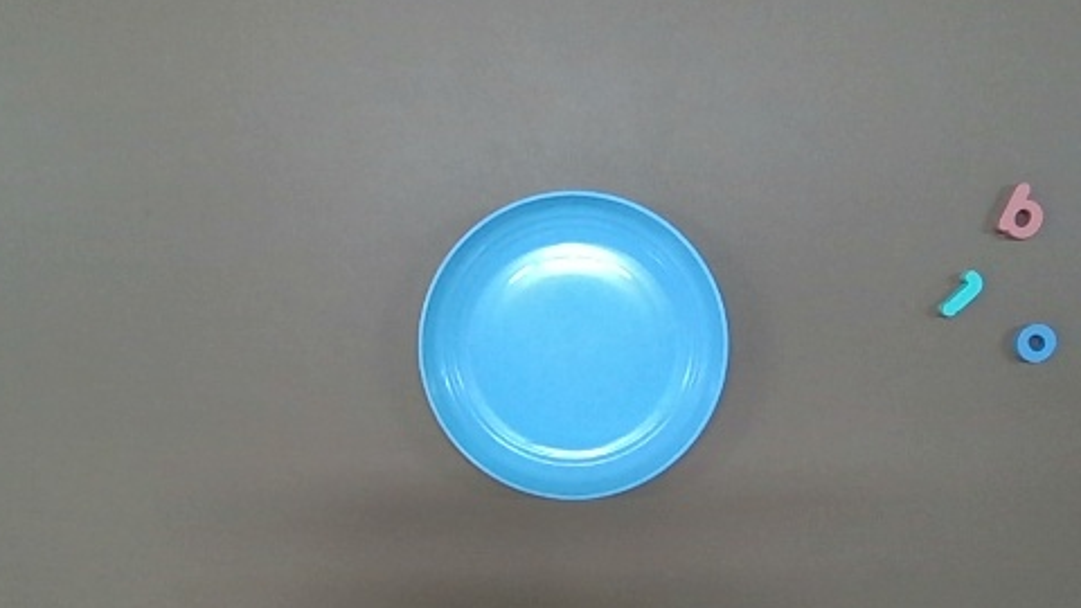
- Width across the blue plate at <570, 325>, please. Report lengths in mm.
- Close to 196 mm.
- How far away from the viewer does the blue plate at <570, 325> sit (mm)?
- Maybe 572 mm.
